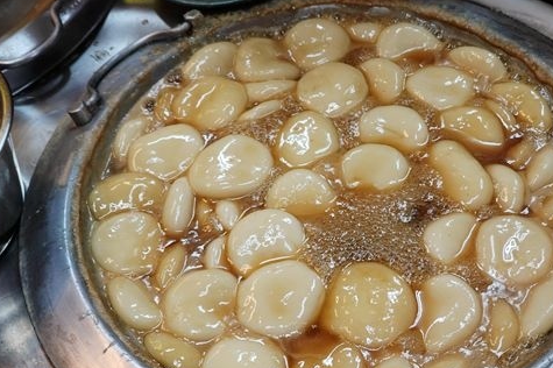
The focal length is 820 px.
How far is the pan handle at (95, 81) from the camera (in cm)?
80.9
